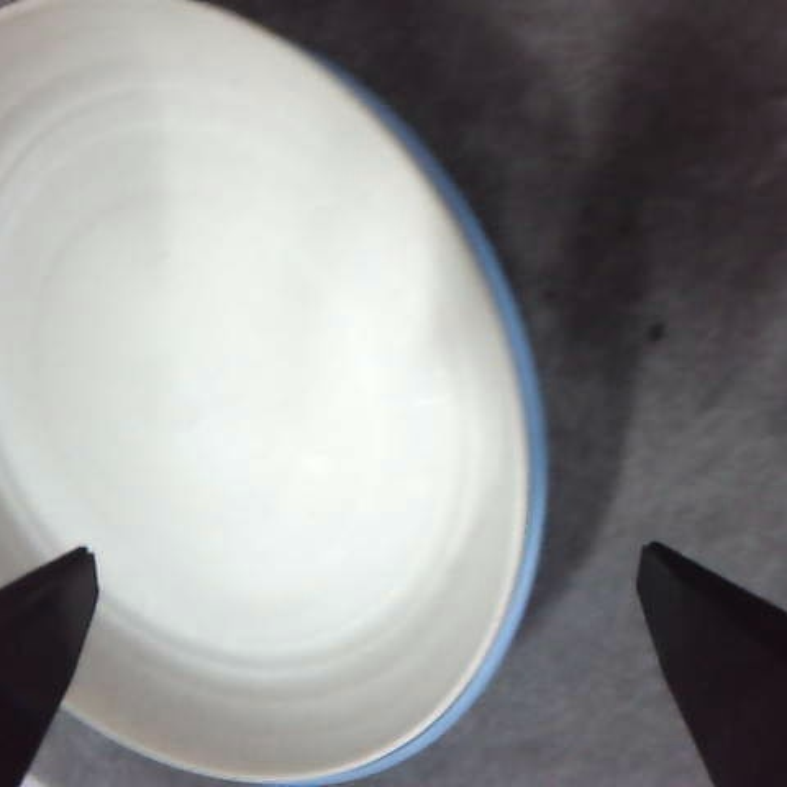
Prompt: Tell me the distance from the camera to the white plate at pixel column 192, row 377. No need to be exact. Don't use digits.
Response: eight inches

Prompt: Does reaching the white plate at pixel column 192, row 377 mean moving the hand left or right?
Response: left

